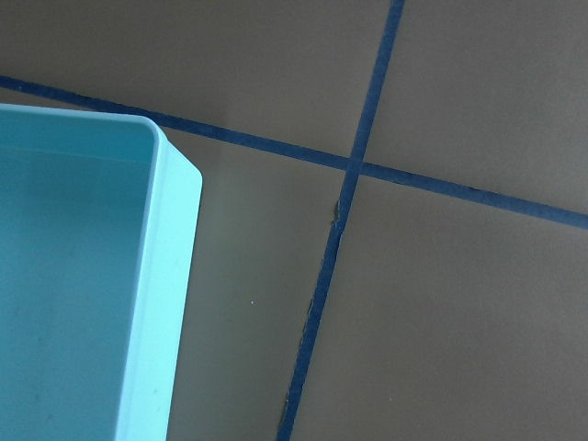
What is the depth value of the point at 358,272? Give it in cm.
That's 32.0 centimetres.
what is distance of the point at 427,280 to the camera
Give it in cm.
The point at 427,280 sits about 31.4 centimetres away.
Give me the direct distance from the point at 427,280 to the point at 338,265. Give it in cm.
Close to 6.6 centimetres.
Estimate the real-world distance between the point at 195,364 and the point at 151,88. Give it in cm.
22.3 centimetres
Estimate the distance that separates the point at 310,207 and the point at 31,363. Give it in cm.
25.5 centimetres or so.
